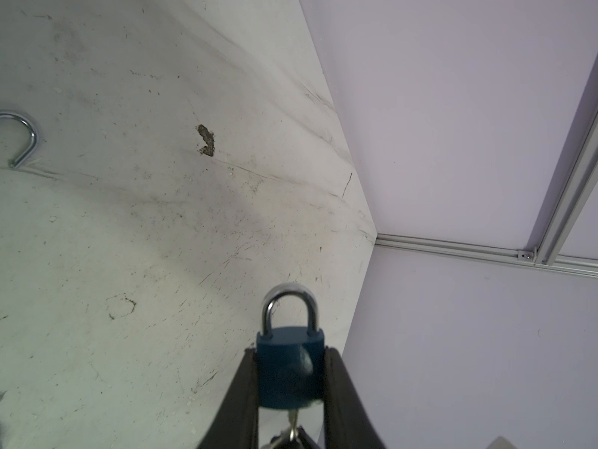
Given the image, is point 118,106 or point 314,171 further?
point 314,171

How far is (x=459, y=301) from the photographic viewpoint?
661mm

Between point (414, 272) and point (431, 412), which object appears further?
point (414, 272)

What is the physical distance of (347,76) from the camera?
462 millimetres

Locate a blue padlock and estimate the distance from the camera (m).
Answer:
[290, 369], 0.081 m

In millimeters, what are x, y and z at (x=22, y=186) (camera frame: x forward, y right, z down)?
(160, -181, -23)

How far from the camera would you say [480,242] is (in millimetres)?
678

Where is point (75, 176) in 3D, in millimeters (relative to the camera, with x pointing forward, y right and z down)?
(182, -165, -33)

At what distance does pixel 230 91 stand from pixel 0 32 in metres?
0.18

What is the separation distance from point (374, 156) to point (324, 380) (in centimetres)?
56.7

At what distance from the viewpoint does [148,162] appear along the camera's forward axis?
0.22 m

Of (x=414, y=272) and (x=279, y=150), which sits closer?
(x=279, y=150)

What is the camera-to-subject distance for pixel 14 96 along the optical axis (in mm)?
153

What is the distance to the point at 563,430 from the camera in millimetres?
485

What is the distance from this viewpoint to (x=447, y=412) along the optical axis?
0.56m

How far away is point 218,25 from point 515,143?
502 mm

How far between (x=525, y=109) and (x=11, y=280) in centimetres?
62.5

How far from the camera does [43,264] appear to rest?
0.17 meters
